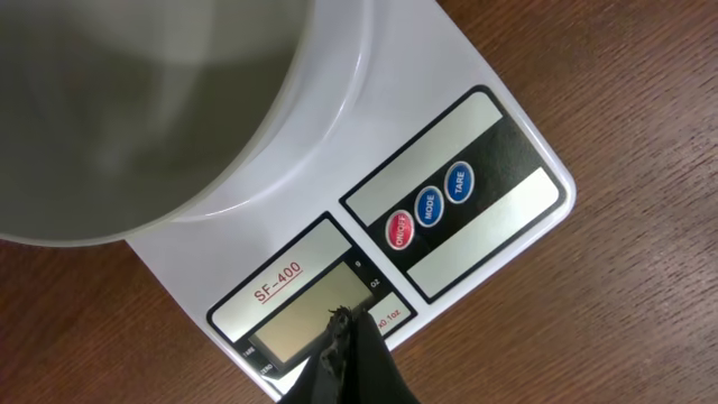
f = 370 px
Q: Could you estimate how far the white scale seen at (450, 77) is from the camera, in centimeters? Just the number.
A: 13.2
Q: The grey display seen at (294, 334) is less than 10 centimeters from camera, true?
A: nope
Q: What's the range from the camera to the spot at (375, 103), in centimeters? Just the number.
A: 13.4
